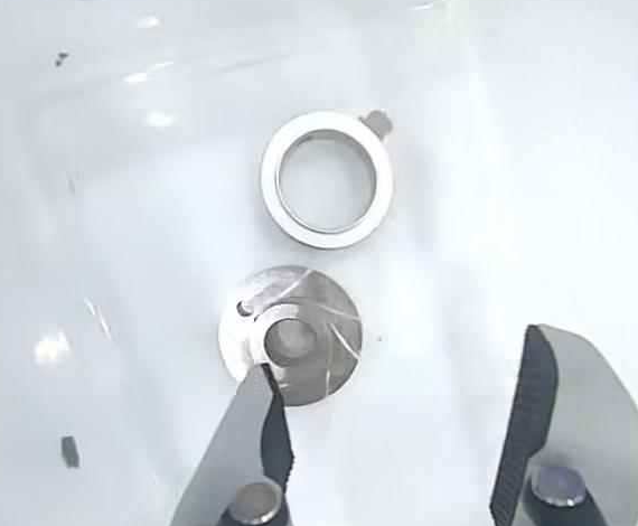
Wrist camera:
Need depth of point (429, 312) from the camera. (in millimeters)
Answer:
The depth is 234 millimeters.
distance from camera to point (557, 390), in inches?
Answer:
I'd estimate 3.7 inches.
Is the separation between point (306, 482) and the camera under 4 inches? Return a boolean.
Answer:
false
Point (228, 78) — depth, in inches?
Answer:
Looks like 9.0 inches.
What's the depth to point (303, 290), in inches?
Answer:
It's 8.8 inches away.
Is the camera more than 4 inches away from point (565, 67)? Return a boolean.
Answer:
true
